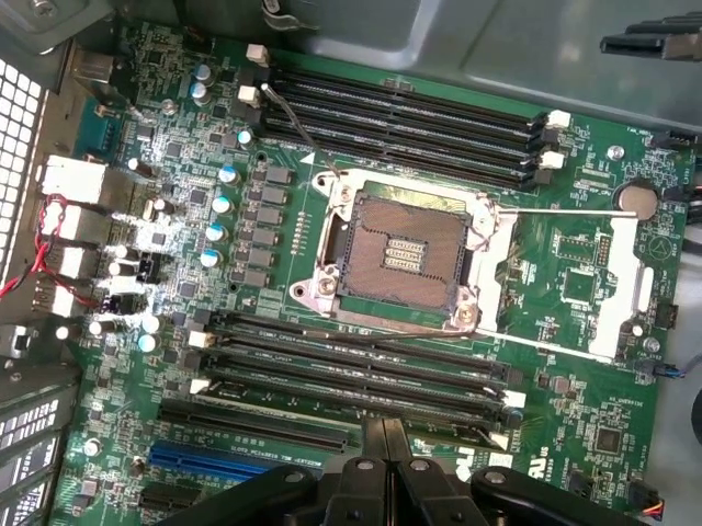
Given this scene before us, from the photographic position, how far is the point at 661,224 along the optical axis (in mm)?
225

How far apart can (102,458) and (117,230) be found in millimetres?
112

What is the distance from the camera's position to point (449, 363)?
216 mm

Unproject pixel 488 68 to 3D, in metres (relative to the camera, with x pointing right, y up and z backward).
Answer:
(0.066, 0.096, -0.206)

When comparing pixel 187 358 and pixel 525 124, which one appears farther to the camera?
pixel 525 124

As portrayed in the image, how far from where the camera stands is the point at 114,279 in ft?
0.698

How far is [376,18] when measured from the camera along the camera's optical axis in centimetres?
19.0

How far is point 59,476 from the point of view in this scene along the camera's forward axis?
20.8 centimetres

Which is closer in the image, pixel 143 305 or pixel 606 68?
pixel 606 68

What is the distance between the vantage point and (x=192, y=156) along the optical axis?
0.217 meters

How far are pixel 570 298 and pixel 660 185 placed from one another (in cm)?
7.8

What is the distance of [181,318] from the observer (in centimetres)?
21.3

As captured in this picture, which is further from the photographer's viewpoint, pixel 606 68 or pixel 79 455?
pixel 79 455

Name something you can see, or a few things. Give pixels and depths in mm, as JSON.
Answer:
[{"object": "empty CPU socket", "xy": [402, 254], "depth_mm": 218}]

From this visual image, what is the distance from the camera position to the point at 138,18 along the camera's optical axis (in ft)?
0.715

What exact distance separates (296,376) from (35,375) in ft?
0.384

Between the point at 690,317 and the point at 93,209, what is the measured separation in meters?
0.306

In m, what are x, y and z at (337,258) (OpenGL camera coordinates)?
(-0.006, 0.005, -0.217)
